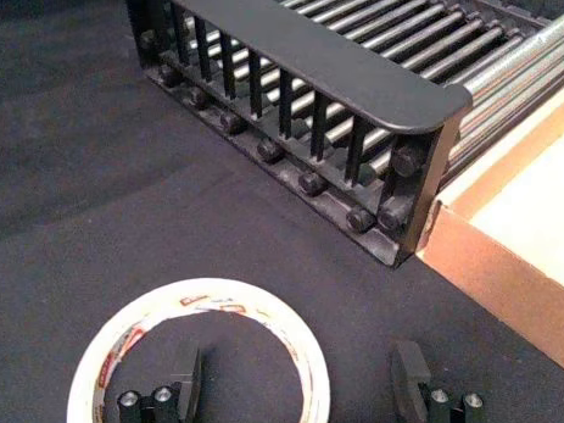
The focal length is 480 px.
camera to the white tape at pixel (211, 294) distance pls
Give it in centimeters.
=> Around 19.9 centimeters.
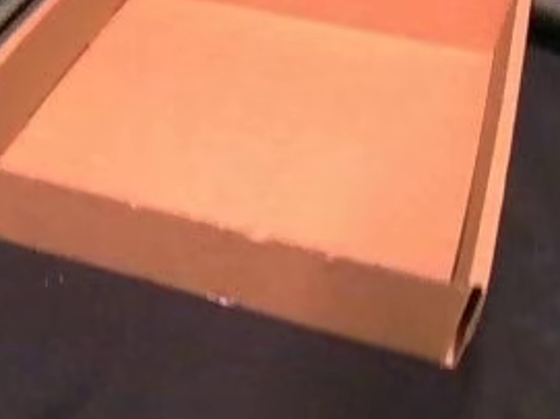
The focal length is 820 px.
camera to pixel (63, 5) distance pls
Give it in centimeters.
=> Around 36.1 centimeters.
